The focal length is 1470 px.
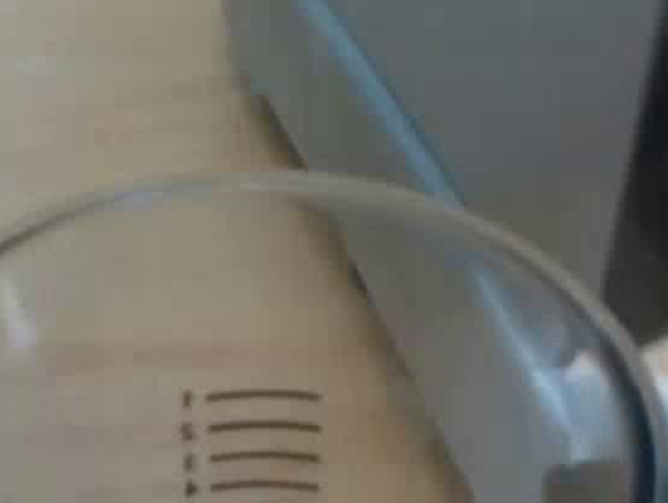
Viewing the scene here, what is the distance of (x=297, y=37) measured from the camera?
282 millimetres

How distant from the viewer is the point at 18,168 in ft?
1.004

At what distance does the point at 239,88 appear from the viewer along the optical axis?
338mm

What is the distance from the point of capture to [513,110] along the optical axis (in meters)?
0.205

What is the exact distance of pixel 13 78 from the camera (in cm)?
33.5

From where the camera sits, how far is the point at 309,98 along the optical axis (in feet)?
0.919

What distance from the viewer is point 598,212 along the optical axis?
186 millimetres

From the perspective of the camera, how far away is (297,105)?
28.8 centimetres

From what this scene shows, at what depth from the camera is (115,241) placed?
0.109 metres
